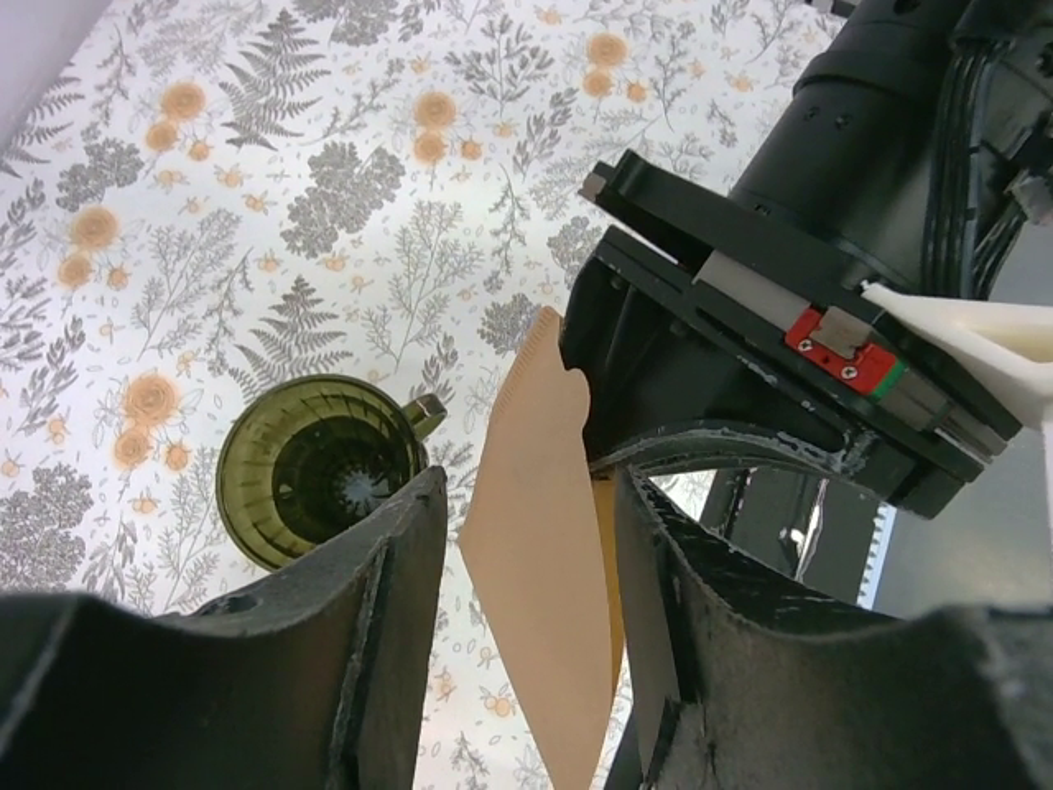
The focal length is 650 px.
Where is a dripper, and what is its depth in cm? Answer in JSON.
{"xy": [321, 478], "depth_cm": 39.1}
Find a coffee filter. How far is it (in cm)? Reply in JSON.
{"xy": [535, 578], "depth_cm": 19.8}
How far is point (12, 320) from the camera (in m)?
0.55
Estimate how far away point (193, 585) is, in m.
0.51
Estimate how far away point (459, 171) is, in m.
0.60
